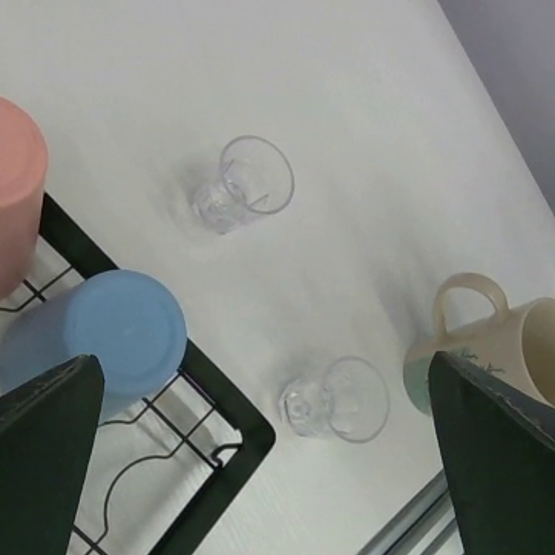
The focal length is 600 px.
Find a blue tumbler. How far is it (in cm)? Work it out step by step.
Location: (120, 318)
Endpoints: (61, 295), (123, 408)
Apparent span = √((123 - 61)² + (408 - 295)²) = 129 px
Real span ≈ 6.1 cm
Distance = focal length × real span / apparent span = 600 × 6.1 / 129 = 28.4 cm
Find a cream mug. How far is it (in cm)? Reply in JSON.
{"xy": [535, 345], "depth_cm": 50.3}
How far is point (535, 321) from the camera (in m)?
0.488
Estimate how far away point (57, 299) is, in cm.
30.7
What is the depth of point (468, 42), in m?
0.795
